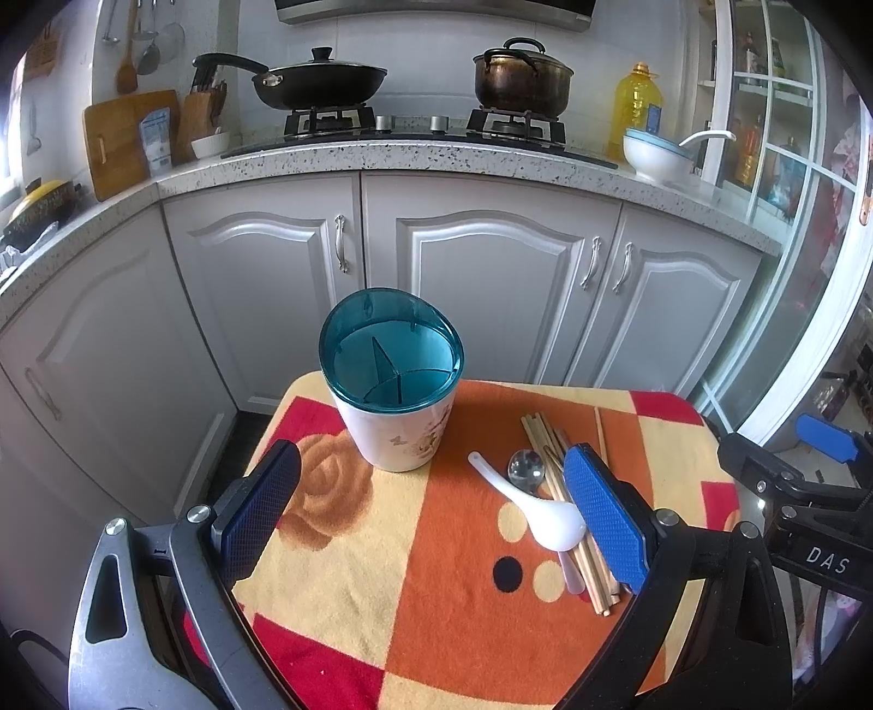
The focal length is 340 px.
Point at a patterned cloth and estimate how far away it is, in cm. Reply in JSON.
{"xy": [389, 590], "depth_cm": 23.2}
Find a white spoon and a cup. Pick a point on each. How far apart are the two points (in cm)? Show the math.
White spoon: at (556, 524), depth ≈ 26.4 cm
Cup: at (389, 353), depth ≈ 32.4 cm
Offset across the image ≈ 21.8 cm
Depth offset = 32.4 - 26.4 = 6.0 cm
Total distance = √(offset across the image² + depth offset²) = √(21.8² + 6.0²) = 22.6 cm
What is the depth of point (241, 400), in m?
0.871
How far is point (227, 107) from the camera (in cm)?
67.8
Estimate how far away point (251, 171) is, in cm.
43.4
